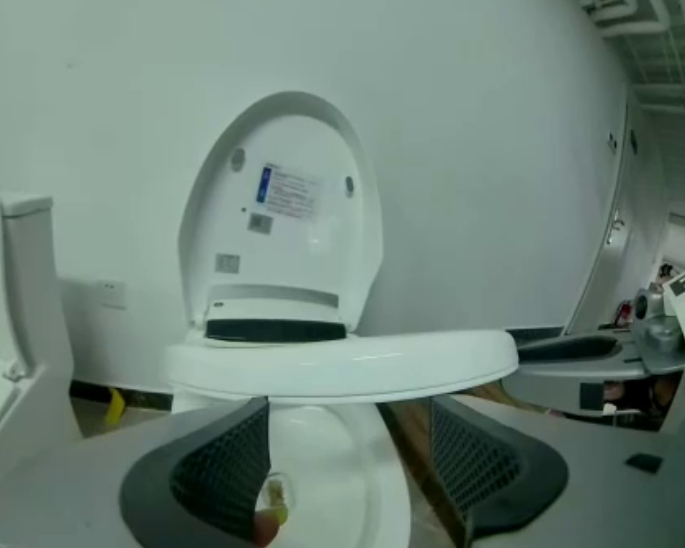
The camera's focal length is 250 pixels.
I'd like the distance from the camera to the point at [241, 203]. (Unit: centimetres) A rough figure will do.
Approximately 49 cm
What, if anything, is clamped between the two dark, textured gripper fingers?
Nothing appears to be clamped
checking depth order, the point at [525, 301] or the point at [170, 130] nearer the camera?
The point at [170, 130]
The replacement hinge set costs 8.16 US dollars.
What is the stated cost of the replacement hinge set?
8.16 US dollars
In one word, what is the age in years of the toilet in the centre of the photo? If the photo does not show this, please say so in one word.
Unknown
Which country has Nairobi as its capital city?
Kenya
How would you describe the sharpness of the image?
Somewhat soft and grainy
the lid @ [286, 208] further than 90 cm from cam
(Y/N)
N
